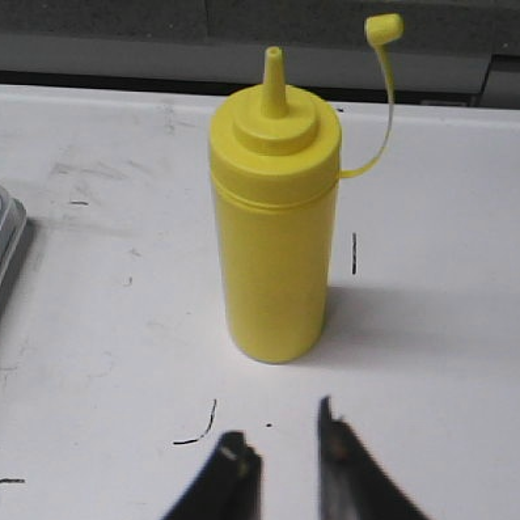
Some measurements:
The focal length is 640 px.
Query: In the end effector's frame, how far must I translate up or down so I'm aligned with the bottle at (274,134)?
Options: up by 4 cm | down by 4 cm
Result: up by 4 cm
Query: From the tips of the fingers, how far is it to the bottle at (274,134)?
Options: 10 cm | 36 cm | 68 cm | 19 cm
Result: 19 cm
